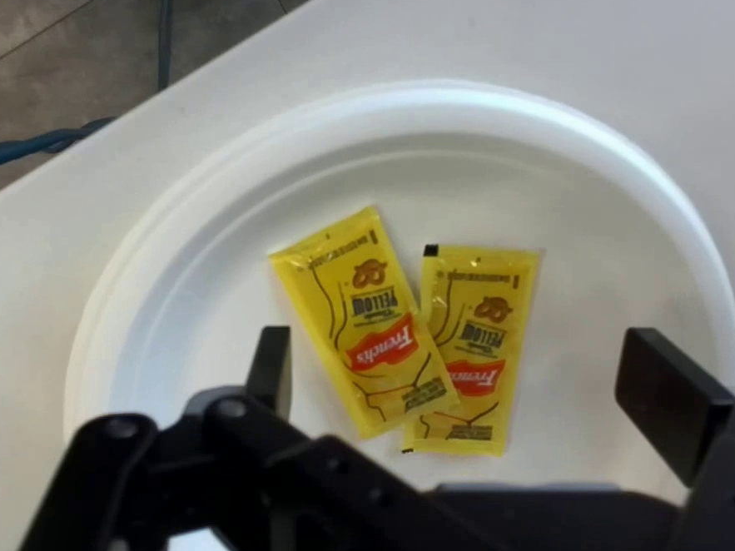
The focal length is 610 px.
<question>Nearer to camera: point x=340, y=487, or point x=92, y=207?</question>
<answer>point x=340, y=487</answer>
<question>Nearer to camera: point x=114, y=391, or point x=711, y=335?</question>
<answer>point x=114, y=391</answer>
<question>Along the viewing direction, how far away is point x=168, y=306, in centimetres? Roughly is fine.</question>
<answer>18</answer>
